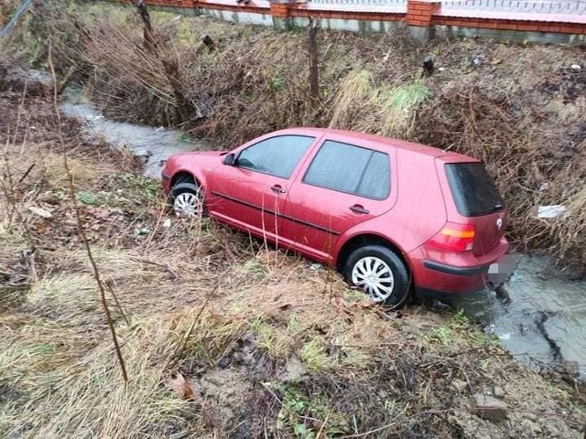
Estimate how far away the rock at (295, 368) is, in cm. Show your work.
Edges: (281, 374), (306, 374)
Real size ≈ 15.9 cm
Apparent size = 306 − 281 = 25 px
Focal length ≈ 490 px
Depth = focal length × real size / apparent size = 490 × 15.9 / 25 = 311.6 cm
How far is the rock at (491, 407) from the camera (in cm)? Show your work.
Edges: (470, 401), (507, 416)
Real size ≈ 24.9 cm
Apparent size = √((507 − 470)² + (416 − 401)²) = 40 px
Depth = focal length × real size / apparent size = 490 × 24.9 / 40 = 305.0 cm
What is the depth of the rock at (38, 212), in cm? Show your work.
Edges: (27, 206), (52, 217)
Real size ≈ 28.3 cm
Apparent size = √((52 − 27)² + (217 − 206)²) = 27 px
Depth = focal length × real size / apparent size = 490 × 28.3 / 27 = 513.6 cm
